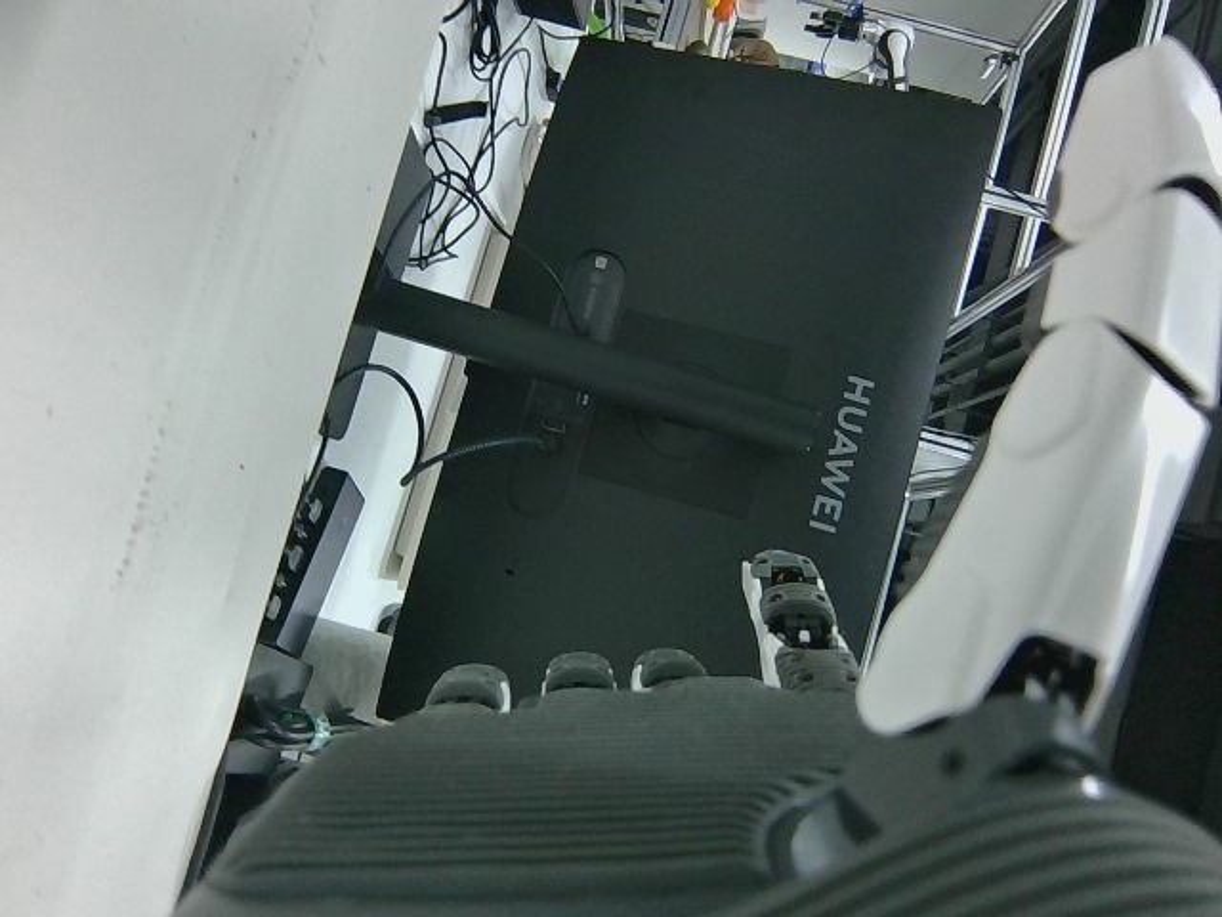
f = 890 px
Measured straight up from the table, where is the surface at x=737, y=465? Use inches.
8.6 in.
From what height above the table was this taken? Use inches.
7.1 in.
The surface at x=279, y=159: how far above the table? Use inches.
0.0 in.
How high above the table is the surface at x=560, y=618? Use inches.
5.1 in.
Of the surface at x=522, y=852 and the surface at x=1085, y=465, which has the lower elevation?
The surface at x=522, y=852.
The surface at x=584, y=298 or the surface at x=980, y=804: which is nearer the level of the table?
The surface at x=584, y=298.
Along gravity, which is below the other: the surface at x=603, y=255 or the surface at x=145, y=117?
The surface at x=145, y=117.
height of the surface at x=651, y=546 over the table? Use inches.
7.0 in.
